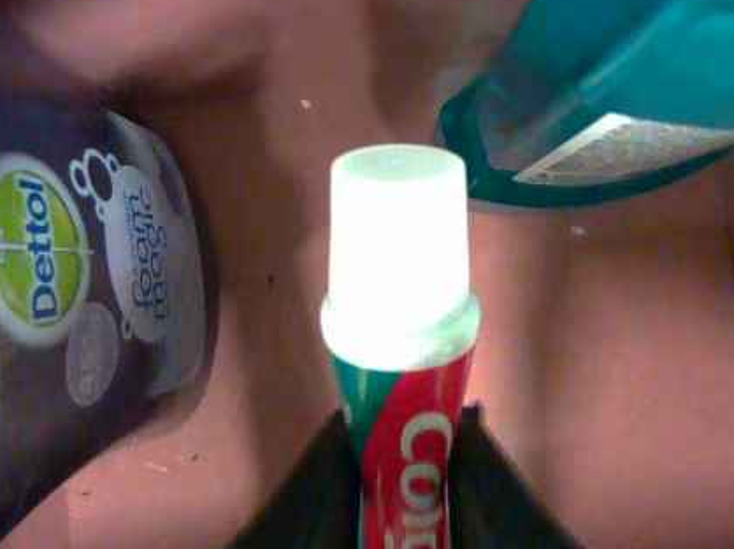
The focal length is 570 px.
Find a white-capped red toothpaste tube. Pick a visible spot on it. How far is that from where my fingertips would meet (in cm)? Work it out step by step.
Where the fingertips would meet: at (401, 436), depth ≈ 9.5 cm
White-capped red toothpaste tube: at (399, 314), depth ≈ 6.8 cm
Ahead = object depth − fingertip depth = 6.8 − 9.5 = -2.7 cm
Right of the fingertips ≈ 0.0 cm
Down from the fingertips ≈ -2.4 cm
Straight-line distance = √(ahead² + right² + down²) = √((-2.7)² + 0.0² + (-2.4)²) = 3.6 cm
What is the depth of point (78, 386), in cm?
7.8
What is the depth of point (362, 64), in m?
0.157
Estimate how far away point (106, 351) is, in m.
0.086
